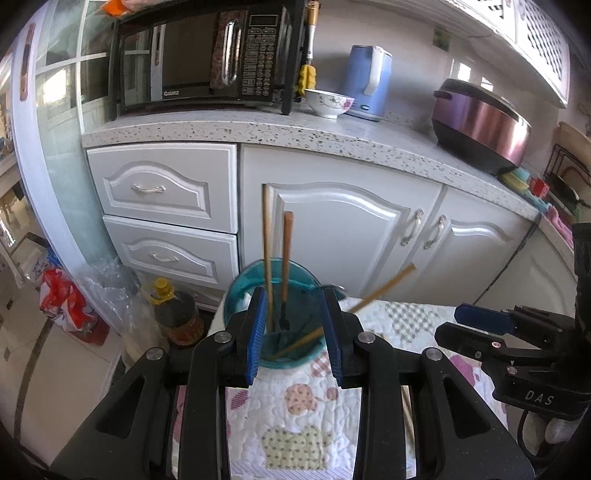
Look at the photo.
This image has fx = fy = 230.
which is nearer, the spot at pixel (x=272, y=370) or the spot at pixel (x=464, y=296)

the spot at pixel (x=272, y=370)

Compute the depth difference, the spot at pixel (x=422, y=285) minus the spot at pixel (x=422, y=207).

17.1 centimeters

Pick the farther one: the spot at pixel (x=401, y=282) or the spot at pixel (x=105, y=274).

the spot at pixel (x=401, y=282)

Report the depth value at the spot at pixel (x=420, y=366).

6.4 centimeters

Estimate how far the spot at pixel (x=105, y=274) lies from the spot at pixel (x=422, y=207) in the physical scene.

78.8 centimeters

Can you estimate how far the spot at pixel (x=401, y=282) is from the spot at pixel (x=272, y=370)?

48.5 centimeters

